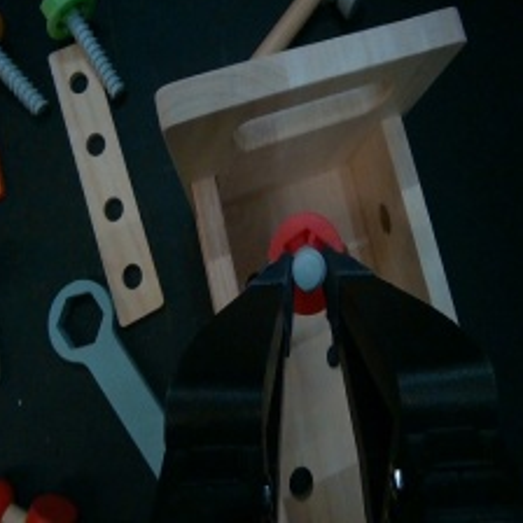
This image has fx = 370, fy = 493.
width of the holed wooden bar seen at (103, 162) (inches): 1.2
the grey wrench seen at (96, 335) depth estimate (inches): 9.1
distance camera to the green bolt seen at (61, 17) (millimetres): 242
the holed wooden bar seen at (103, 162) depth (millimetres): 244
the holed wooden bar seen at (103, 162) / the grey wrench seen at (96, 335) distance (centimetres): 8.5
